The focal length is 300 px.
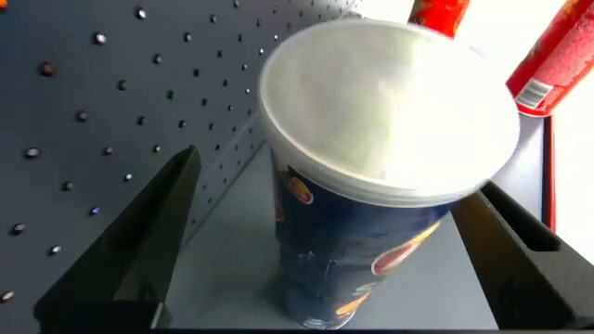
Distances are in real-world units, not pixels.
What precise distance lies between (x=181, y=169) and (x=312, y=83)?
0.192 feet

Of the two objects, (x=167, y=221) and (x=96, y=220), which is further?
(x=96, y=220)

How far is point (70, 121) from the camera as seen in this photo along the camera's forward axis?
14.2cm

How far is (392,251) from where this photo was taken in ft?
0.303

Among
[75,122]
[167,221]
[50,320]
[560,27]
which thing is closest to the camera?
[50,320]

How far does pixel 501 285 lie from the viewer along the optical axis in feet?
0.275

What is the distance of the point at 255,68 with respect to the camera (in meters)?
0.277

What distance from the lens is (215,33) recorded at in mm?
213

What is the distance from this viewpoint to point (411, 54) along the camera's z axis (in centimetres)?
8.7

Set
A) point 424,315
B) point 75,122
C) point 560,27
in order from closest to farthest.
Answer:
1. point 75,122
2. point 424,315
3. point 560,27

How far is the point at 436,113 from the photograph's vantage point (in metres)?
0.077

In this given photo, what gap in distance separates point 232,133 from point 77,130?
144 millimetres

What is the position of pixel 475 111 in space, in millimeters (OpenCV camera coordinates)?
(47, -16, 80)

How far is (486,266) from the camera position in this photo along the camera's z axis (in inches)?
3.55

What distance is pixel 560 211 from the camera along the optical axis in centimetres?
30.4

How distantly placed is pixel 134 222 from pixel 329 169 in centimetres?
6.0

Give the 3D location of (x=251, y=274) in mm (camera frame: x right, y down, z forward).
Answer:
(-37, 84, 255)

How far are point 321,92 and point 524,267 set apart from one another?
0.218ft

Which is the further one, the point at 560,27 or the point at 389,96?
the point at 560,27

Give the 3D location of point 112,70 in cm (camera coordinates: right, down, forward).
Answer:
(-9.3, -5.2, 15.3)

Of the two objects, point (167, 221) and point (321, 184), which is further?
point (167, 221)

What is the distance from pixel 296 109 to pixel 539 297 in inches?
2.83
